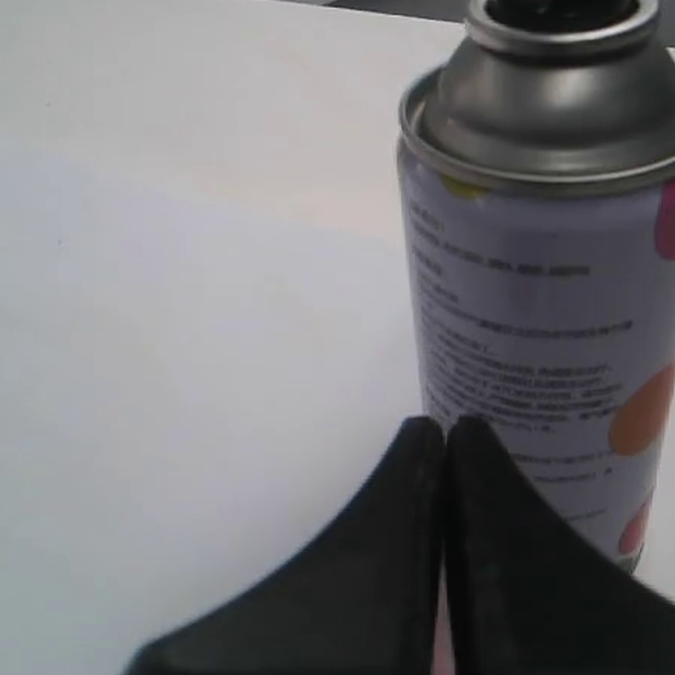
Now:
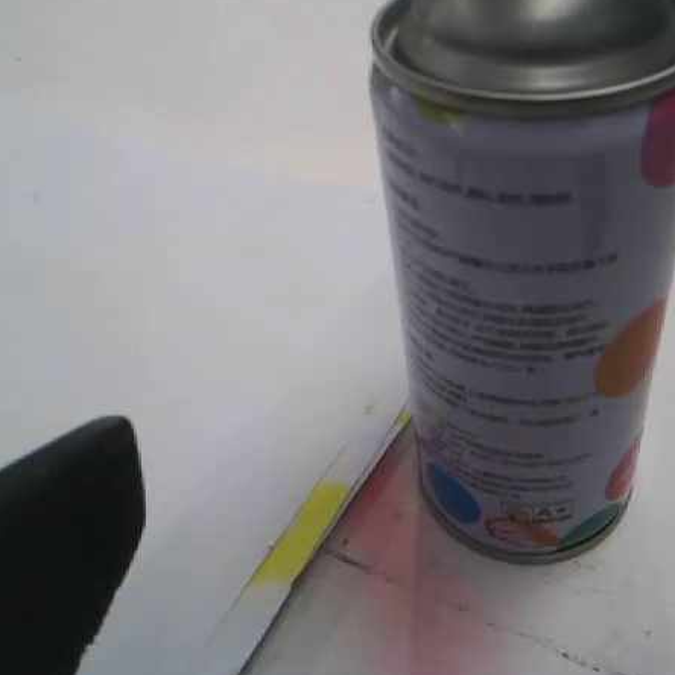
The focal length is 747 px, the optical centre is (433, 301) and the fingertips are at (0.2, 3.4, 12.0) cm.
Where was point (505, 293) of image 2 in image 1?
[523, 356]
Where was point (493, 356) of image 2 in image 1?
[510, 415]
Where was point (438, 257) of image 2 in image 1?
[459, 320]
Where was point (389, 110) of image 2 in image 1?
[415, 183]
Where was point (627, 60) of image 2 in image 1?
[641, 144]
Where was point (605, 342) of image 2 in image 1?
[619, 404]
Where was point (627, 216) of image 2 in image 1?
[640, 287]
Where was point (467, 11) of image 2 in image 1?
[491, 97]
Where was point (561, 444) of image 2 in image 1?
[576, 501]
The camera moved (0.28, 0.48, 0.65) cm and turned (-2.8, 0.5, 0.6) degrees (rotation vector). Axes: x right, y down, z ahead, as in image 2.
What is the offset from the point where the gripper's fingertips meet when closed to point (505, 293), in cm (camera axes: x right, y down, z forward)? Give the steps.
In image 1: (523, 356)
Lens distortion: small
Corrected for the turn = (523, 356) rotated by (2.8, -0.5, -0.6) degrees = (517, 318)
Disparity in y = 318 - 293 = 25 px
Pixels from centre = 318 - 301 = 17 px
Depth = (focal length × move down - pixels from centre × move ahead) / disparity = (747 × 0.48 - 17 × 0.65) / 25 = (358.56 - 11.05) / 25 = 347.51 / 25 = 13.9 cm
Right of the camera = (x - centre x) × depth / focal length = (505 - 433) × 13.9 / 747 = 1.3 cm
Down from the camera = (y - centre y) × depth / focal length = (293 - 301) × 13.9 / 747 = -0.1 cm
Offset = (right, down, depth) - fingertips = (1.3, -0.1, 13.9) - (0.2, 3.4, 12.0) = (1.1, -3.5, 1.9) cm
Between the fingers? no
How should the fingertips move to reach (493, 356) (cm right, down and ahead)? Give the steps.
In image 1: (510, 415)
Lens distortion: small
Corrected for the turn = (510, 415) rotated by (2.8, -0.5, -0.6) degrees = (504, 377)
Disparity in y = 377 - 356 = 21 px
Pixels from centre = 377 - 301 = 76 px
Depth = (focal length × move down - pixels from centre × move ahead) / disparity = (747 × 0.48 - 76 × 0.65) / 21 = (358.56 - 49.4) / 21 = 309.16 / 21 = 14.7 cm
Right of the camera = (x - centre x) × depth / focal length = (493 - 433) × 14.7 / 747 = 1.2 cm
Down from the camera = (y - centre y) × depth / focal length = (356 - 301) × 14.7 / 747 = 1.1 cm
Offset = (right, down, depth) - fingertips = (1.2, 1.1, 14.7) - (0.2, 3.4, 12.0) = (1.0, -2.3, 2.7) cm
Between the fingers? no
